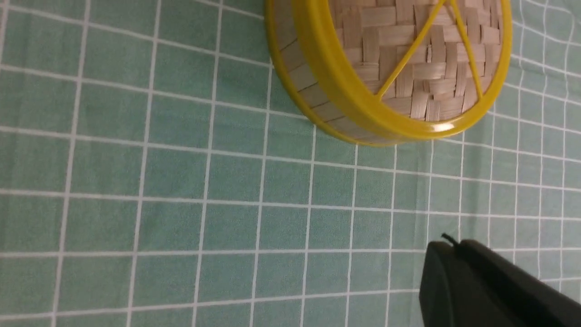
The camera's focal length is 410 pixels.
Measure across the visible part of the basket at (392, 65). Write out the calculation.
True size ≈ 19.7 cm
Opposite edges: (277, 73), (506, 73)
Size in the image = 506 - 277 = 229 px
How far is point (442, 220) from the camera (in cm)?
44.3
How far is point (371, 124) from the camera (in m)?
0.31
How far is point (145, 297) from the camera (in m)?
0.30
